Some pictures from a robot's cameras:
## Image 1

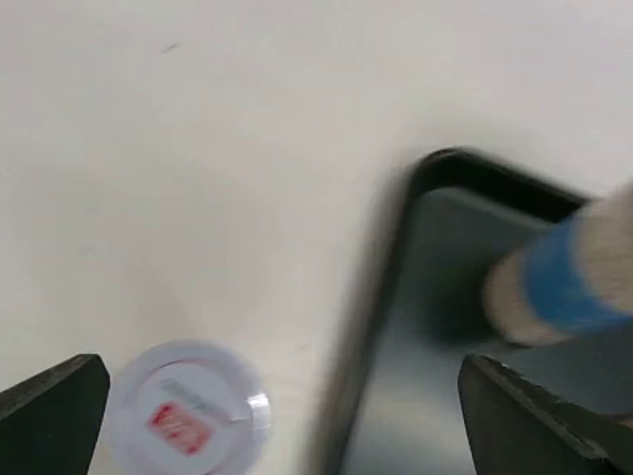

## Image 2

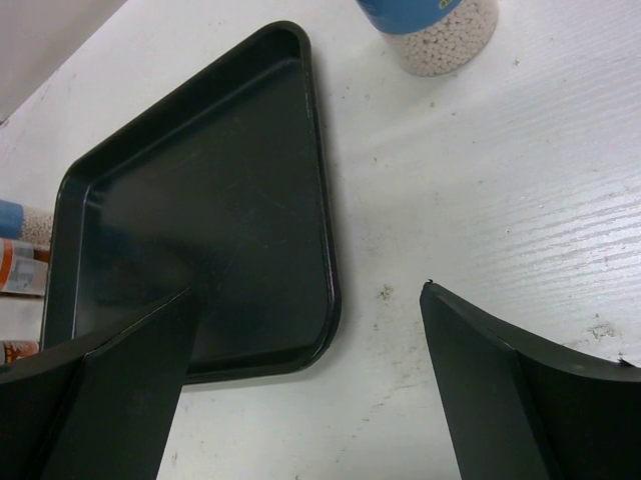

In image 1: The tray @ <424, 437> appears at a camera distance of 0.339 m.
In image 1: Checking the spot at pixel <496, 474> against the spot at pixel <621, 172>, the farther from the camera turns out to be the spot at pixel <621, 172>.
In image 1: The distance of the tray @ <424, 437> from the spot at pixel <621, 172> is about 0.229 m.
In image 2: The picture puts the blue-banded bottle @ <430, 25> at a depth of 0.186 m.
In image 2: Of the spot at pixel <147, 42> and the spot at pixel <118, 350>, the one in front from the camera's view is the spot at pixel <118, 350>.
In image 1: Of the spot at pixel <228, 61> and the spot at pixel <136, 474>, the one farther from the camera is the spot at pixel <228, 61>.
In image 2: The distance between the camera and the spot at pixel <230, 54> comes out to 0.300 m.
